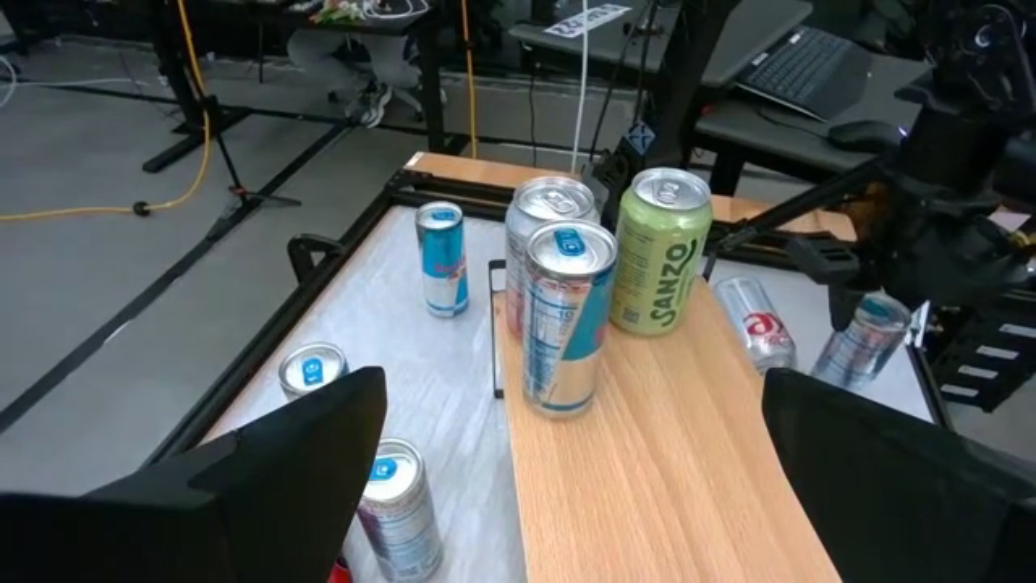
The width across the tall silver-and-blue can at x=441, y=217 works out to 5 cm.
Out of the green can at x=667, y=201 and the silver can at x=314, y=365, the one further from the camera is the silver can.
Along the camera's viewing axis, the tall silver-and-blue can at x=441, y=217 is 57 cm out.
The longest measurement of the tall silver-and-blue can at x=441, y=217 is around 14 cm.
